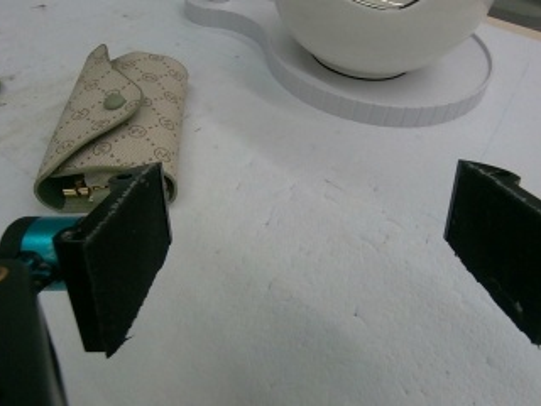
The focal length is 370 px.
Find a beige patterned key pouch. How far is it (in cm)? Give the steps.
Position in the image: (119, 131)
Opposite edges: (59, 126), (178, 138)
Size in the image = √((178 - 59)² + (138 - 126)²) = 120 px
Physical size ≈ 5.6 cm
Distance = focal length × physical size / size in the image = 370 × 5.6 / 120 = 17.3 cm
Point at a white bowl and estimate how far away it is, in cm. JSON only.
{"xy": [374, 38], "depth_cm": 19.6}
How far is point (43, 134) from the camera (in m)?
0.21
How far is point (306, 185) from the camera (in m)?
0.20
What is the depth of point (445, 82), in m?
0.25
